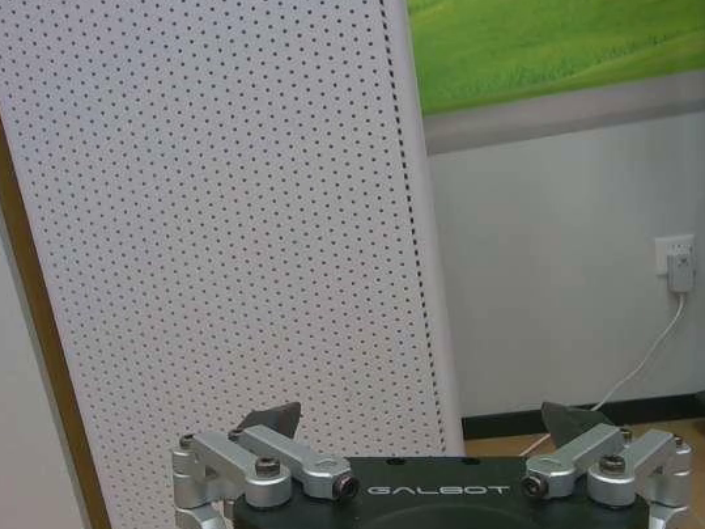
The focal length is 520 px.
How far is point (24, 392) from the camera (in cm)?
78.3
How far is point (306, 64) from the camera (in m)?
0.632
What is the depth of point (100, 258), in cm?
70.2
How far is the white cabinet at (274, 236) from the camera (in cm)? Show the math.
True size ≈ 54.0 cm
Opposite edges: (46, 275), (430, 211)
Apparent size = sqrt((430 - 46)^2 + (275 - 211)^2) = 389 px
Depth = focal length * true size / apparent size = 520 * 54.0 / 389 = 72.2 cm
